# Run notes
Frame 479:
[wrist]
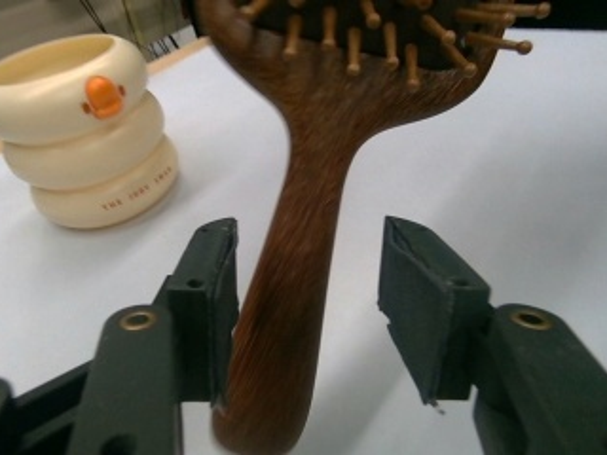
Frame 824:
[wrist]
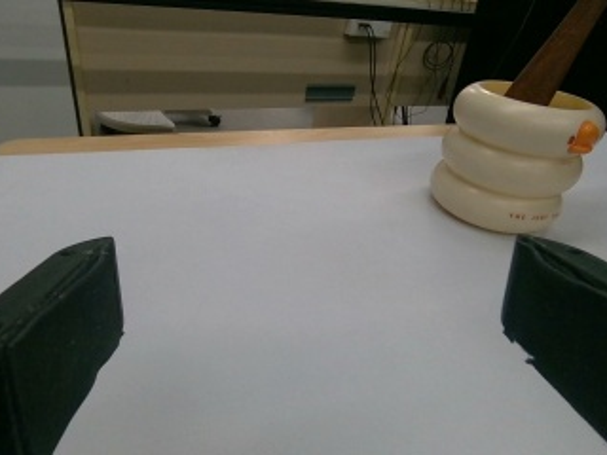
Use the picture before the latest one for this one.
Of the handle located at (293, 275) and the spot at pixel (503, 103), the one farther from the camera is the spot at pixel (503, 103).
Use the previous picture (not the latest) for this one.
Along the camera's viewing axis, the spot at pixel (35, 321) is 213 millimeters out.
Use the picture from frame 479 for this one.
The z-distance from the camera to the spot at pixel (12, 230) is 275 millimeters.
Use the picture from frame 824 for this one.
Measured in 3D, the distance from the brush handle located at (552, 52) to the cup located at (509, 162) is 91 millimeters.
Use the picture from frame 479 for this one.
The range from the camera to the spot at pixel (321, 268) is 95 millimeters.
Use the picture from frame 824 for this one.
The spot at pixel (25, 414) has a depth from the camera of 57 millimeters.
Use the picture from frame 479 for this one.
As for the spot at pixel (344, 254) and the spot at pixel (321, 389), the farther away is the spot at pixel (344, 254).
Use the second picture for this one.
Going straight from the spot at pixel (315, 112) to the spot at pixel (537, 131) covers 1389 millimeters.
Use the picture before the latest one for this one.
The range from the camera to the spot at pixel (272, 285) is 94 millimeters.
